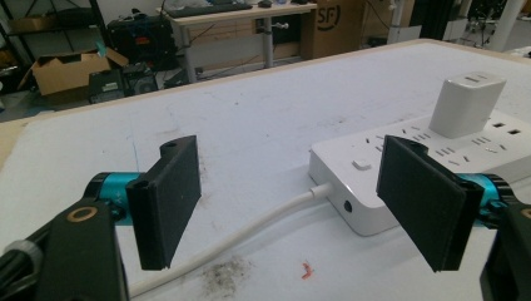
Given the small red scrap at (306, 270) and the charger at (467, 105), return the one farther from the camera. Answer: the charger
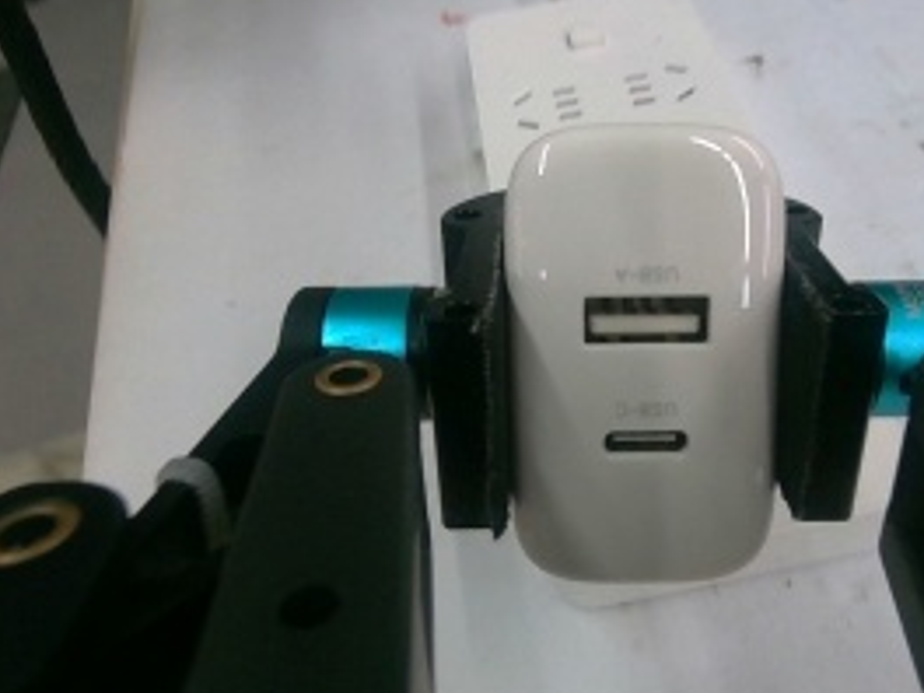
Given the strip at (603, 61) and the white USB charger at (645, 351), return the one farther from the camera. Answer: the strip
